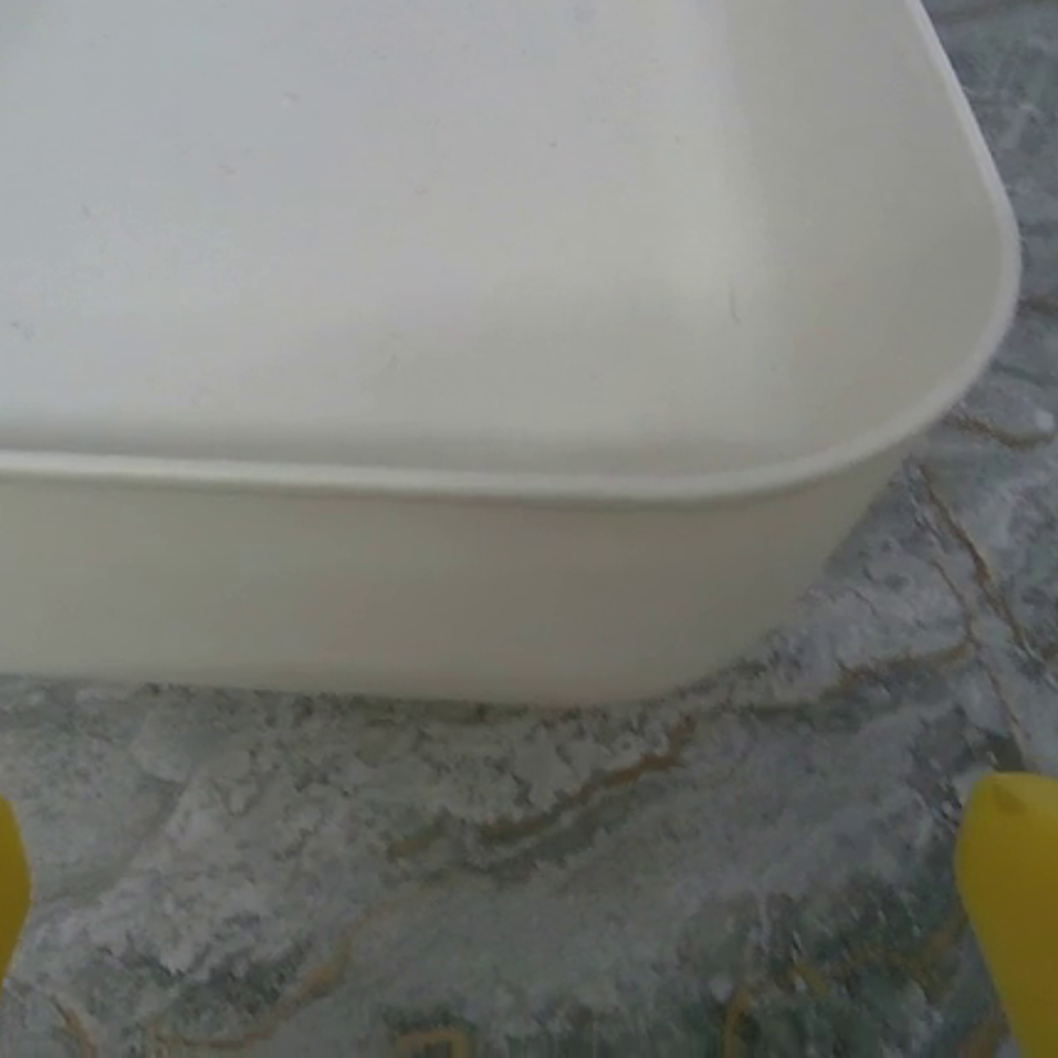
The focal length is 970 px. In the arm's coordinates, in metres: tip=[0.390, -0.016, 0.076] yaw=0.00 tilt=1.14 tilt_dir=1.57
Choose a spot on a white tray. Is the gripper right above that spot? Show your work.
White tray: at (354, 280)
Where the gripper would land: (491, 973)
Gap right in the picture ≈ -0.029 m
Gap up in the picture ≈ 0.144 m
Picture right, in the arm's axes = (cos(yaw), sin(yaw)) = (cos(0.00), sin(0.00)) = (1.000, 0.000)
Picture up, in the arm's axes = (-sin(yaw), cos(yaw)) = (0.000, 1.000)
Move = gap right × picture right + gap up × picture up = -0.029 × (1.000, 0.000) + 0.144 × (0.000, 1.000) = (-0.029, 0.144) m
Goal = tip + move = (0.390, -0.016) + (-0.029, 0.144) = (0.361, 0.128) m
Length of the move = √((-0.029)² + 0.144²) = 0.147 m
Lined up (within 0.02 m)? 0.147 ≥ 0.02, so no
